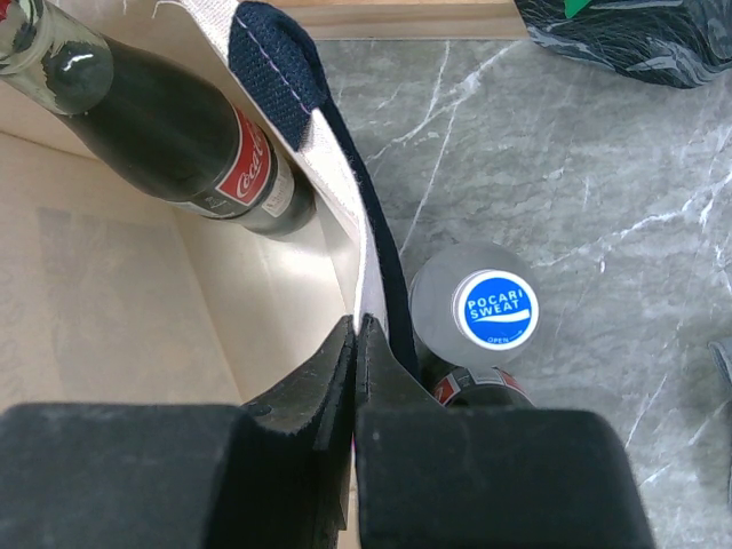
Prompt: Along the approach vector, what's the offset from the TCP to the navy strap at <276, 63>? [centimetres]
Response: About 4.8 centimetres

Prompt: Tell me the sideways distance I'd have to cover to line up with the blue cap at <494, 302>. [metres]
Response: Right: 0.049 metres

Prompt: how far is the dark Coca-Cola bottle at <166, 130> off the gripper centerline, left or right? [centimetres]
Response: Left: 7.6 centimetres

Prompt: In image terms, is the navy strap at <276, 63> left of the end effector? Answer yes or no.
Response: Yes

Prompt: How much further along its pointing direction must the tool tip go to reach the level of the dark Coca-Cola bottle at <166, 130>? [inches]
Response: About 2.8 inches

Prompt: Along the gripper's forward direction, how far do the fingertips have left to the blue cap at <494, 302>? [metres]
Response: About 0.016 metres

